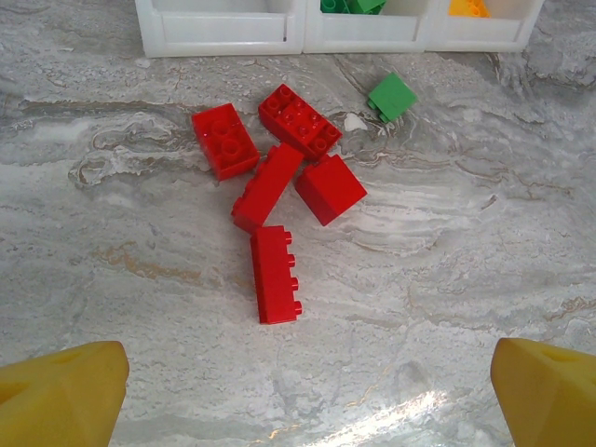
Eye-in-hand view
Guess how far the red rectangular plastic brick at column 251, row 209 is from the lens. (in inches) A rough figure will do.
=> 10 inches from the camera.
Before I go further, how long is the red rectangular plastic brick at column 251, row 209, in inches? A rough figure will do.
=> around 3 inches
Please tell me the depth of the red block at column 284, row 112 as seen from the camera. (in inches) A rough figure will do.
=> Roughly 11 inches from the viewpoint.
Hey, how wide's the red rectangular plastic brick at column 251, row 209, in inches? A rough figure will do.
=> Approximately 1 inch.
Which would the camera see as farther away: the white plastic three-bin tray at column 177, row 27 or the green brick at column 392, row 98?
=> The green brick is farther.
